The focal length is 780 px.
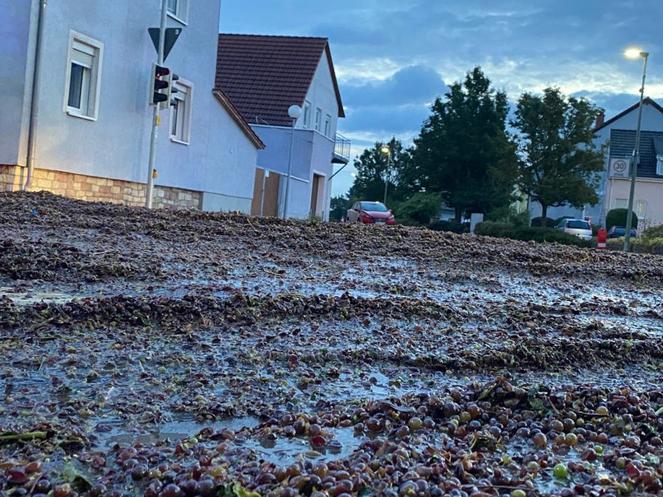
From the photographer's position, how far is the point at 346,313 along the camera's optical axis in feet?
16.6

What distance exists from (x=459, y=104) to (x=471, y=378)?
204 ft

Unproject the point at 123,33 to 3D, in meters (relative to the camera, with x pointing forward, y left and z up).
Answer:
(17.81, 4.72, 4.89)

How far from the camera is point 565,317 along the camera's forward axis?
211 inches

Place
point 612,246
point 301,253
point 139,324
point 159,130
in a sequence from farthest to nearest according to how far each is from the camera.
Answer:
point 612,246 → point 159,130 → point 301,253 → point 139,324

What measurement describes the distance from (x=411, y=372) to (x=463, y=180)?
59.2 meters

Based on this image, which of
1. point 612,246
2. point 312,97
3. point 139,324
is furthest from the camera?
point 312,97

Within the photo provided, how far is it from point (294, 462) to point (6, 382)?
142 centimetres

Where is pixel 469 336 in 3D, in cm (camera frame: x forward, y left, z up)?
(458, -82, -53)

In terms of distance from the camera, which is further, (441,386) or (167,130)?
(167,130)

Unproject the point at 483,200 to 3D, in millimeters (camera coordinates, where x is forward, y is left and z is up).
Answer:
(58649, -11571, 3660)

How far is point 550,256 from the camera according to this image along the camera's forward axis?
9.55m

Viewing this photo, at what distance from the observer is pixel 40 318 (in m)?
4.25

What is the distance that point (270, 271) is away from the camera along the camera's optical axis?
696 centimetres

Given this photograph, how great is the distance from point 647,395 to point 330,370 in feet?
4.64

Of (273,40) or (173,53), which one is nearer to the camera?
(173,53)

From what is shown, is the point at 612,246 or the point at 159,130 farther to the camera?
the point at 612,246

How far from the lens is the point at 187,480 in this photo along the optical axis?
215cm

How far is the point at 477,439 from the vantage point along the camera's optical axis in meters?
2.65

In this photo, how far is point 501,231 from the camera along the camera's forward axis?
32.6 meters

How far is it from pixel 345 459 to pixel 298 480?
0.33m

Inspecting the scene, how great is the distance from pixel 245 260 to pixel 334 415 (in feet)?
15.4

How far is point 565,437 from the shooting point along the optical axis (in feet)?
8.81
